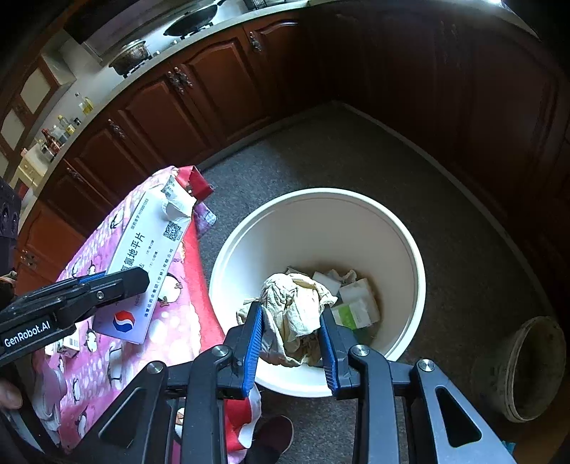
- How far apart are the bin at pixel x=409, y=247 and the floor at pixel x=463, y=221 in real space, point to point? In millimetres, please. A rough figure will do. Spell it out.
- Six hundred seventy-four millimetres.
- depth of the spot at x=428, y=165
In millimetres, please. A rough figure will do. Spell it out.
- Seven hundred ninety-two millimetres.
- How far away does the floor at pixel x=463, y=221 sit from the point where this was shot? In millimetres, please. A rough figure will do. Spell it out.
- Six hundred thirty-five millimetres.
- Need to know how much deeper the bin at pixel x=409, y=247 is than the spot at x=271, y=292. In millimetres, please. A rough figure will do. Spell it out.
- One hundred seventeen millimetres.
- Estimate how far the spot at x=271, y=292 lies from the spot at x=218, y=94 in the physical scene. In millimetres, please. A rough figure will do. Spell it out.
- One thousand two hundred twenty-one millimetres.
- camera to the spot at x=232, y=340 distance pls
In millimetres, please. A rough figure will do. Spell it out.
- Ninety millimetres.
